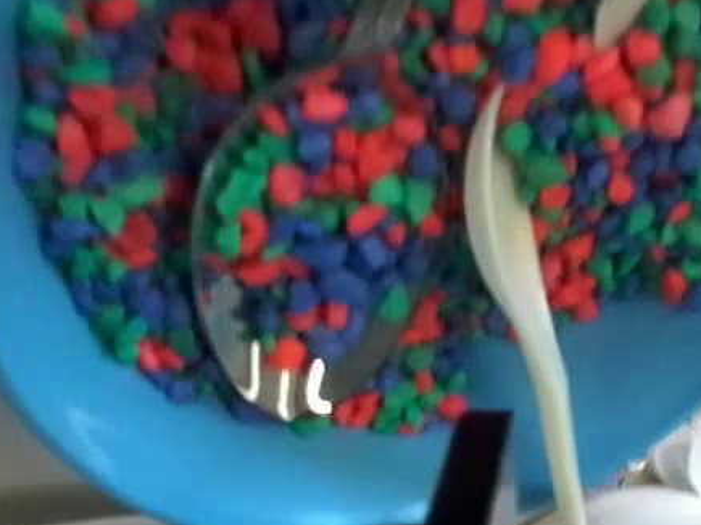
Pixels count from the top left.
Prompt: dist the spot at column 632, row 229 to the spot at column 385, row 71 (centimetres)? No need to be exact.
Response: 7

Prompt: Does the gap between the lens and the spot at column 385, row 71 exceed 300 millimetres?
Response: No

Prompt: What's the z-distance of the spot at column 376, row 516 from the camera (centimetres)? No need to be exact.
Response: 25

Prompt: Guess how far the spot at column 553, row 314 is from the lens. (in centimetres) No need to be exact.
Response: 26

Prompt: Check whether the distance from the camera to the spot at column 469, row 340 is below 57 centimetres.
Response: Yes

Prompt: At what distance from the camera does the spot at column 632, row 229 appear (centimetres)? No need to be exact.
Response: 24

